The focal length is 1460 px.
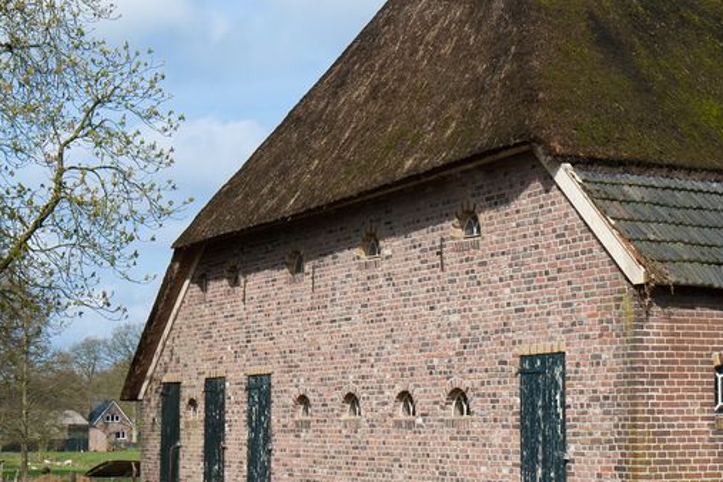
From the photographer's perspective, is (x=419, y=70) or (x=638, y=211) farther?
(x=419, y=70)

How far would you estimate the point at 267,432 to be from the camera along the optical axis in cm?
2210

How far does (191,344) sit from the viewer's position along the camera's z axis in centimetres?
2484

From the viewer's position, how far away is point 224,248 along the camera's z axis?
23.9 metres

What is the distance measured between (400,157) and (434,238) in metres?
1.11

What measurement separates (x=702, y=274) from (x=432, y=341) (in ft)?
14.9

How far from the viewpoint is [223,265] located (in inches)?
942

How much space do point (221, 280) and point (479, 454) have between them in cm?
804

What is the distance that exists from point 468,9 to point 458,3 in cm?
56

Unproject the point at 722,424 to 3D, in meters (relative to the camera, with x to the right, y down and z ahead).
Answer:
(3.64, 1.85, 14.75)

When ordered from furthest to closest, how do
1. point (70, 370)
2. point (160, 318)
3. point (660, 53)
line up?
point (70, 370) → point (160, 318) → point (660, 53)

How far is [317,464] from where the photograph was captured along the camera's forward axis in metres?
20.7

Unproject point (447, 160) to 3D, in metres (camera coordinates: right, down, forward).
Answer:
(0.99, -0.93, 16.76)

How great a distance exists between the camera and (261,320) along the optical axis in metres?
22.5

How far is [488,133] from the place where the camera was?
16.2 metres

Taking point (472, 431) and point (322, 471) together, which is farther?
point (322, 471)

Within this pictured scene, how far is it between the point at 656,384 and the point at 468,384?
332cm

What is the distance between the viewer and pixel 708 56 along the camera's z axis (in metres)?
17.9

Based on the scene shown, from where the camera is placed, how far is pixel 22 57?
2208 centimetres

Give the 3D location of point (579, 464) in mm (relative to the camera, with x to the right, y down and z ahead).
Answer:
(2263, 2314, 15165)

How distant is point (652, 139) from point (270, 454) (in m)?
8.79

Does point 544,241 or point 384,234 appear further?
point 384,234

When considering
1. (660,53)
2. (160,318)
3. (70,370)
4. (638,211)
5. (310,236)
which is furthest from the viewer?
(70,370)
